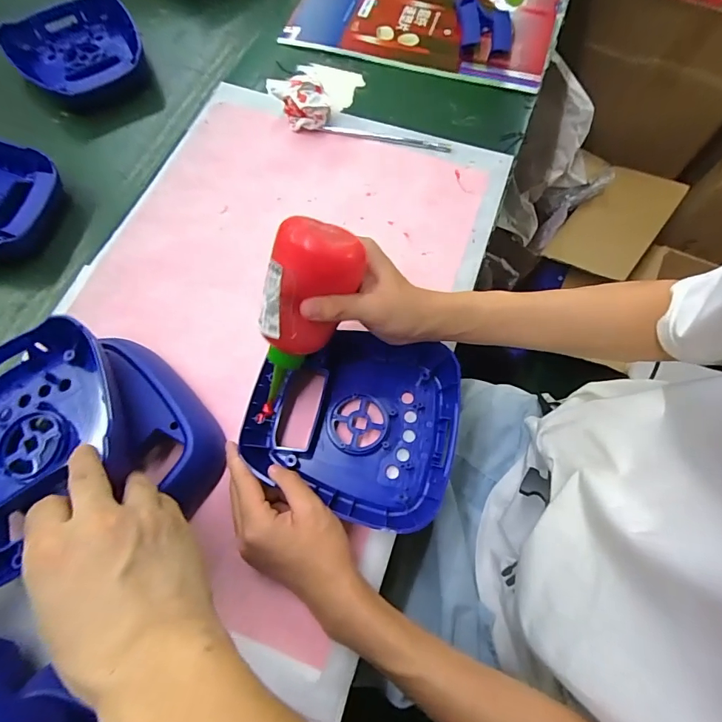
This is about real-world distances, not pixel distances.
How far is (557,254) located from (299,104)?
734 millimetres

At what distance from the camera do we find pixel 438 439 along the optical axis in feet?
1.289

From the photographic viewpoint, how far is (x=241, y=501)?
322 millimetres

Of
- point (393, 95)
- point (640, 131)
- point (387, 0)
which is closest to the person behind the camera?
point (393, 95)

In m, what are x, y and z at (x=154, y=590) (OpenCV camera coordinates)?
(-0.102, 0.114, 0.212)

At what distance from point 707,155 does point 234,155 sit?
1162 millimetres

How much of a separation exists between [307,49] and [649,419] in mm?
641

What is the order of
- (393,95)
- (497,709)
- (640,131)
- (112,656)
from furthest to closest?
1. (640,131)
2. (393,95)
3. (497,709)
4. (112,656)

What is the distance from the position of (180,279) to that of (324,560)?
331mm

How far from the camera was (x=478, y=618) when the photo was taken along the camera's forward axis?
1.465 ft

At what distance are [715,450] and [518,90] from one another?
522 mm

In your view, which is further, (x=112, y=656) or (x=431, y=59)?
(x=431, y=59)

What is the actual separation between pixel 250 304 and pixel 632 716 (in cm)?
44.4

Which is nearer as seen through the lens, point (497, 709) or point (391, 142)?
point (497, 709)

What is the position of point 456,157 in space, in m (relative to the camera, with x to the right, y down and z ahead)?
(0.120, -0.255, 0.535)

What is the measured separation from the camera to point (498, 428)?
54.2 cm

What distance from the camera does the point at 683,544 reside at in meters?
0.269

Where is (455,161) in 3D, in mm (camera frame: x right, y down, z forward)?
(118, -249, 534)

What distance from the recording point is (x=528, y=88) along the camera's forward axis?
1.917ft

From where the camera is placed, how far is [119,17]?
60.4cm

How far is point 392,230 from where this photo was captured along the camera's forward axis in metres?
0.496

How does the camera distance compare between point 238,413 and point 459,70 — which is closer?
point 238,413

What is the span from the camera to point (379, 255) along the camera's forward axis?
34.9 cm
